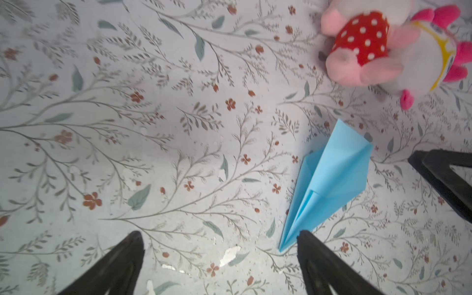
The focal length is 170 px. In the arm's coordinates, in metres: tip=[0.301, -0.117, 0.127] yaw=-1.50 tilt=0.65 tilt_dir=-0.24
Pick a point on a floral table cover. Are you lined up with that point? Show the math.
Floral table cover: pixel (169, 106)
Spot straight below the gripper: (198, 202)
Error right in the picture ≈ -0.041 m
Error up in the picture ≈ 0.119 m
Picture right, in the arm's axes = (cos(yaw), sin(yaw)) = (cos(-1.50), sin(-1.50)) = (0.071, -0.997)
Picture up, in the arm's axes = (-sin(yaw), cos(yaw)) = (0.997, 0.071)
Move = error right × picture right + error up × picture up = -0.041 × (0.071, -0.997) + 0.119 × (0.997, 0.071) = (0.116, 0.049) m
Target = tip + move = (0.301, -0.117) + (0.116, 0.049) = (0.417, -0.068) m
Length of the move = √(0.116² + 0.049²) = 0.126 m
Lined up (within 0.02 m)? 0.126 ≥ 0.02, so no
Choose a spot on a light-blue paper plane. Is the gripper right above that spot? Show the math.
Light-blue paper plane: pixel (331, 180)
Spot straight below the gripper: (198, 202)
Error right in the picture ≈ 0.188 m
Error up in the picture ≈ 0.024 m
Picture right, in the arm's axes = (cos(yaw), sin(yaw)) = (cos(-1.50), sin(-1.50)) = (0.071, -0.997)
Picture up, in the arm's axes = (-sin(yaw), cos(yaw)) = (0.997, 0.071)
Move = error right × picture right + error up × picture up = 0.188 × (0.071, -0.997) + 0.024 × (0.997, 0.071) = (0.037, -0.186) m
Target = tip + move = (0.301, -0.117) + (0.037, -0.186) = (0.338, -0.303) m
Length of the move = √(0.037² + (-0.186)²) = 0.190 m
Lined up (within 0.02 m)? 0.190 ≥ 0.02, so no
